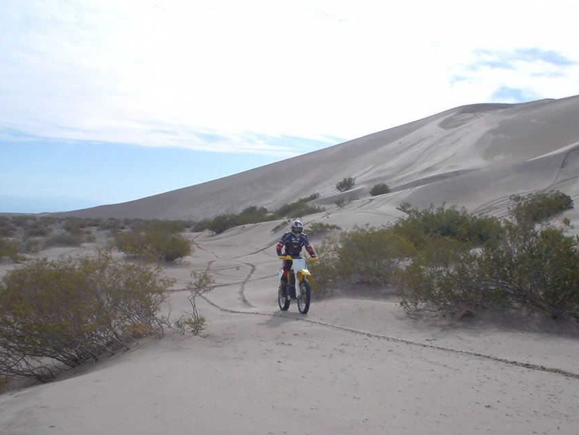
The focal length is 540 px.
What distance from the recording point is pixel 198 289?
945 centimetres

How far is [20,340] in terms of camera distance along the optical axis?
7817 millimetres

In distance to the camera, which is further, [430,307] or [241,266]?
[241,266]

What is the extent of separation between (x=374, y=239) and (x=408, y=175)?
37.7 meters

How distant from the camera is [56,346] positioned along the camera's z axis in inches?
313

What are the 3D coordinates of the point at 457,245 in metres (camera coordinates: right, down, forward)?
(3.35, 0.56, 10.72)

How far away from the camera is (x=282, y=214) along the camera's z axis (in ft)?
131

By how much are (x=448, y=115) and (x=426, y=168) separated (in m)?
29.5

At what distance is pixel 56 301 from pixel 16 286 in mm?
796

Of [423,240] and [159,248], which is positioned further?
[159,248]

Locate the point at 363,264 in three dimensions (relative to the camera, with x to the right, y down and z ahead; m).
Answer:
(1.74, 1.10, 12.76)

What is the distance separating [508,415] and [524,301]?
5042mm

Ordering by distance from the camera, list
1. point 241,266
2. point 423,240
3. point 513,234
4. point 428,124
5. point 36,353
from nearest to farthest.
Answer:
1. point 36,353
2. point 513,234
3. point 423,240
4. point 241,266
5. point 428,124

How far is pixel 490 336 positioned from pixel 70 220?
3828 cm

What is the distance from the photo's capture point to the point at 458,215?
1940 centimetres

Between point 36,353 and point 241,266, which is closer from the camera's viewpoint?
point 36,353

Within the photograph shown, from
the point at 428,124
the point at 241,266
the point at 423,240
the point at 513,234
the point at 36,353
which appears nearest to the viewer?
the point at 36,353

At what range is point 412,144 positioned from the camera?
216 ft

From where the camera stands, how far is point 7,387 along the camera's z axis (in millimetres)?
7979

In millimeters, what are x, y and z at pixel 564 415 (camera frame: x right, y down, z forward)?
(2565, 1846, 4966)

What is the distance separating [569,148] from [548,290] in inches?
1267

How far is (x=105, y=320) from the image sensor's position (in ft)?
26.7

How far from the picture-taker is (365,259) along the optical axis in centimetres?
1274
